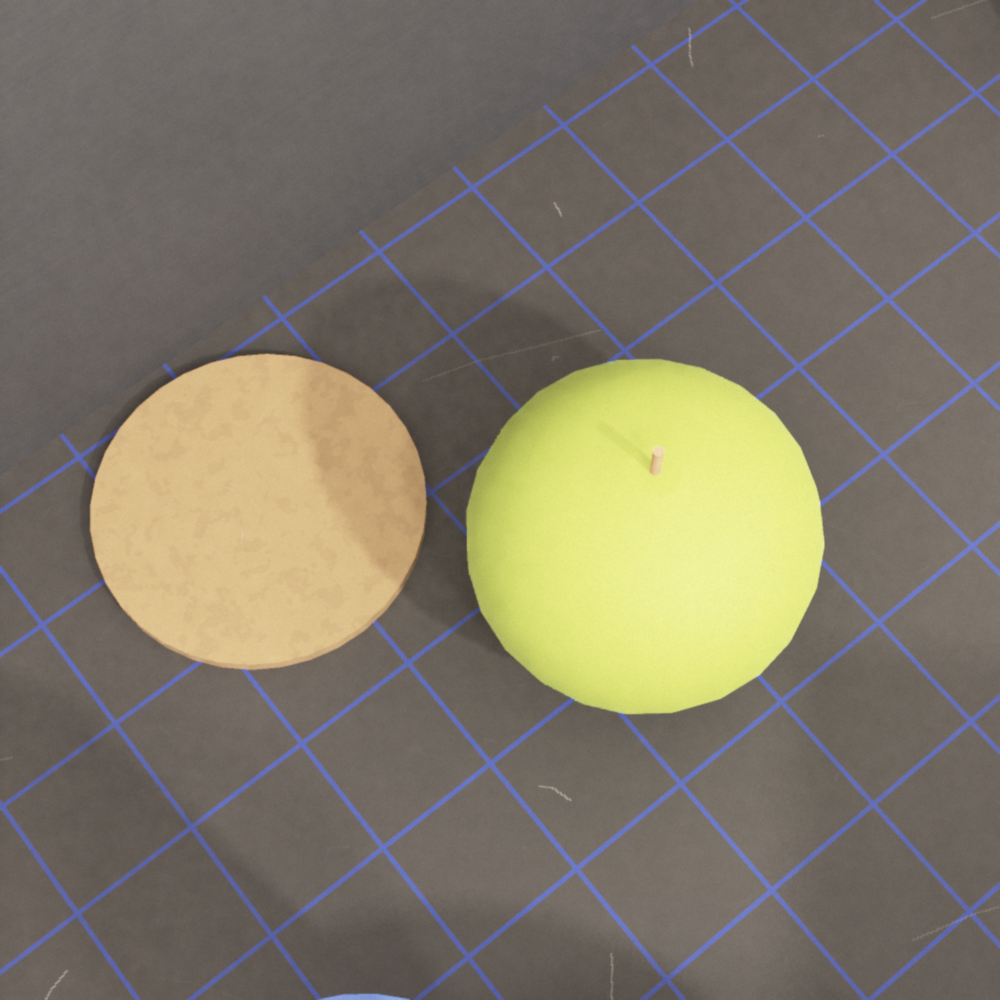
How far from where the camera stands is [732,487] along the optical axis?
0.382 meters

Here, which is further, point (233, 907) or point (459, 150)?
point (459, 150)

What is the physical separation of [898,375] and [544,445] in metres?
0.130

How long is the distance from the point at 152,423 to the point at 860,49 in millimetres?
230

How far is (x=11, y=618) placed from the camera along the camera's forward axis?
45.0 centimetres

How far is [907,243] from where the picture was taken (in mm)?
491

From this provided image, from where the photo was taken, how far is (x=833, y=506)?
1.511ft

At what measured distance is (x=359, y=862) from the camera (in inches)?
16.77

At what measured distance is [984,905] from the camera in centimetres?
42.1

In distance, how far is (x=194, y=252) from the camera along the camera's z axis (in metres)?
0.445

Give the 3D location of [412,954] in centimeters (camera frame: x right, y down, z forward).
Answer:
(-2.1, 10.7, 41.7)

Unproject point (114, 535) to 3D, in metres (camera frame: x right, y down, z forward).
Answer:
(-0.098, 0.009, 0.454)

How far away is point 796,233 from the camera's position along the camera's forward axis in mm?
492

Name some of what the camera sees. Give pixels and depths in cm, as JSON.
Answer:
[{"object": "coaster", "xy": [259, 511], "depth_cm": 45.7}]

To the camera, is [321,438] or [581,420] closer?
[581,420]

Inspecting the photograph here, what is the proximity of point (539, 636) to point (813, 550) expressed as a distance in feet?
0.212

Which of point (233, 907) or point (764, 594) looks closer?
point (764, 594)

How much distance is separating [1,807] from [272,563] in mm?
88
